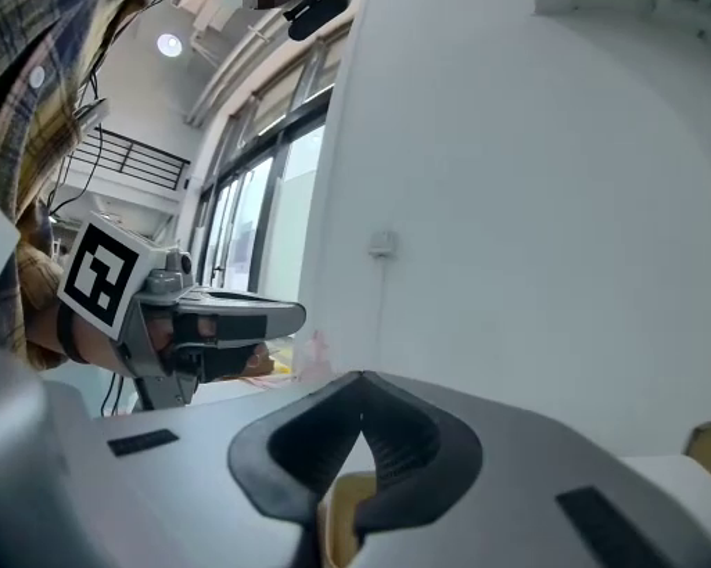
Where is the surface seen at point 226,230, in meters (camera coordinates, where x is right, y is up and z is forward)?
(-1.549, 0.616, 2.257)

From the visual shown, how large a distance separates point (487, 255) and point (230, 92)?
4870 mm

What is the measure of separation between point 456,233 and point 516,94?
56.6 cm

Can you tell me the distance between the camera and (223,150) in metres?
3.048

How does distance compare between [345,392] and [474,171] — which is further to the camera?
[474,171]

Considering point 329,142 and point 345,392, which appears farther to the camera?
point 329,142

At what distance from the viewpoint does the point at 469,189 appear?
540 millimetres

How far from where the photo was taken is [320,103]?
1402 mm

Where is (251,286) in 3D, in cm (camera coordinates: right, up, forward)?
(-89.0, -2.6, 170.9)

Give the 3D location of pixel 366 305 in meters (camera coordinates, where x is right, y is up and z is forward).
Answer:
(0.037, -0.074, 0.712)

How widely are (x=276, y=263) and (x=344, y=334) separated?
1131mm

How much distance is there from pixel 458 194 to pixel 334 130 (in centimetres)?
72.2

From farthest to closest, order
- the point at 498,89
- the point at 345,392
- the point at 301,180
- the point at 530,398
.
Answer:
1. the point at 301,180
2. the point at 498,89
3. the point at 530,398
4. the point at 345,392

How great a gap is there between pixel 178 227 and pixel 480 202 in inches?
169.32

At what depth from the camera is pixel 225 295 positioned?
19.4cm

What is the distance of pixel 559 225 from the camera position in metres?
0.396

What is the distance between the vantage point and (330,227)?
0.847m

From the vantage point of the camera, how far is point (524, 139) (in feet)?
1.435

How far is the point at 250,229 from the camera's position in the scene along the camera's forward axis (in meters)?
1.952

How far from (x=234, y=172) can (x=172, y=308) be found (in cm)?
315.1

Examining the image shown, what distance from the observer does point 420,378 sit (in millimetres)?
580

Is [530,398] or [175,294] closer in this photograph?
[175,294]

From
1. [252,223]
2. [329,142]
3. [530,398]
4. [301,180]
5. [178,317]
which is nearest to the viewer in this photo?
[178,317]
